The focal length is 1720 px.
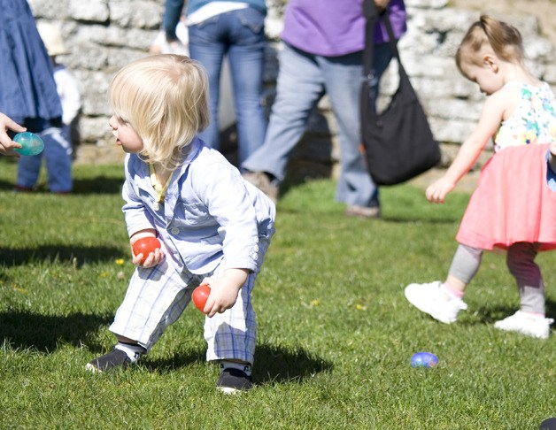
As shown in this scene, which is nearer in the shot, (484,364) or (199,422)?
(199,422)

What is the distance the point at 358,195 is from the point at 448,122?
11.4 feet

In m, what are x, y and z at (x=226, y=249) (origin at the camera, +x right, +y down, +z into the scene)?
(-0.17, 0.11, 5.60)

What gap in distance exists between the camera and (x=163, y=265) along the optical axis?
6262 mm

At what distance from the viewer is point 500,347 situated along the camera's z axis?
777cm

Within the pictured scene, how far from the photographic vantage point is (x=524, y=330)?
838 cm

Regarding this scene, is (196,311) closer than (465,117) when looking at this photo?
Yes

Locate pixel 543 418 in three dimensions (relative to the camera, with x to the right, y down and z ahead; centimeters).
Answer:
(92, 71, 597)

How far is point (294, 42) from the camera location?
13370mm

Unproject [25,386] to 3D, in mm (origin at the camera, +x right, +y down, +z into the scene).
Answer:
(-844, 572, 5746)

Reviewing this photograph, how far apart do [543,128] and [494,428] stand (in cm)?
275

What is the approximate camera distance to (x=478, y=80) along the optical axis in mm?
8501

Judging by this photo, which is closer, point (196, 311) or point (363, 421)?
point (363, 421)

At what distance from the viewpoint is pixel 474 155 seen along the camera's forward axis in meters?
8.21

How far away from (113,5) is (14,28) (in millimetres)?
7900

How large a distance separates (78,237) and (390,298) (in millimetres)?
2244

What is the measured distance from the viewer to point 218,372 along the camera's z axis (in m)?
6.35

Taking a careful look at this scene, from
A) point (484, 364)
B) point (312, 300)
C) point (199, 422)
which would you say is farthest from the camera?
point (312, 300)

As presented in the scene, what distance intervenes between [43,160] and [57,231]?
621 cm

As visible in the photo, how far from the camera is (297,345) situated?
7.29 meters

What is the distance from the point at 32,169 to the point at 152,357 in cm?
758

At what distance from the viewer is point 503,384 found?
21.7 feet

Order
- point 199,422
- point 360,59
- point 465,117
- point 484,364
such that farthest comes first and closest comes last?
point 465,117, point 360,59, point 484,364, point 199,422
